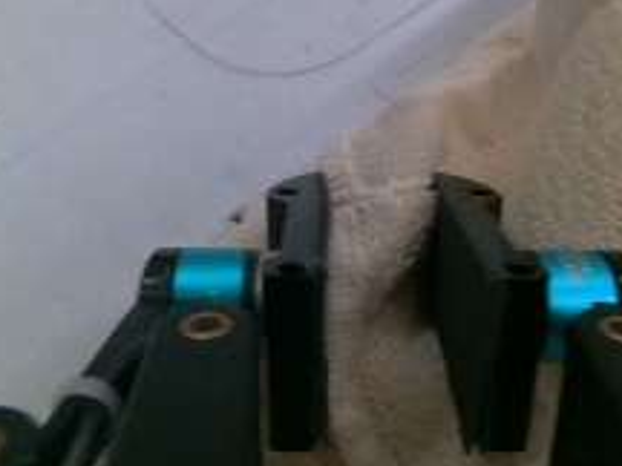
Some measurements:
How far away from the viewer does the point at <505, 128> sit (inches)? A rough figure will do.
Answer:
It's roughly 5 in from the lens.
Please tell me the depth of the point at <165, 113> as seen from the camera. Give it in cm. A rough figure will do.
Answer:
The point at <165, 113> sits about 13 cm away.
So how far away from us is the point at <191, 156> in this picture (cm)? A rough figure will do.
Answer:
About 13 cm from the camera.
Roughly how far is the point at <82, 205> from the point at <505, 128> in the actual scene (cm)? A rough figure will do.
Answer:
approx 8 cm
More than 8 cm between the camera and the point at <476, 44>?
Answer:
yes
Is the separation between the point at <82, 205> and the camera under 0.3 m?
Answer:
yes
